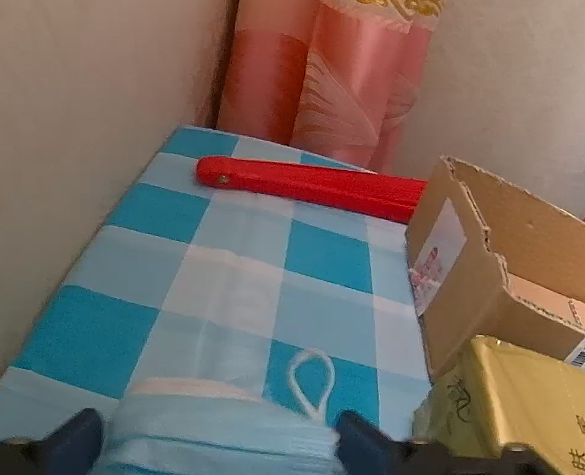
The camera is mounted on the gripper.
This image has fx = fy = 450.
- How far is point column 86, row 207 from where the picture was taken?
- Around 0.226 m.
- Find a folded blue mask and give the pixel.
- column 225, row 453
- What is the depth value of point column 402, row 92?
- Around 0.548 m.
- Out of point column 291, row 180 and the counter at column 127, row 328, which is closer in?
- The counter at column 127, row 328.
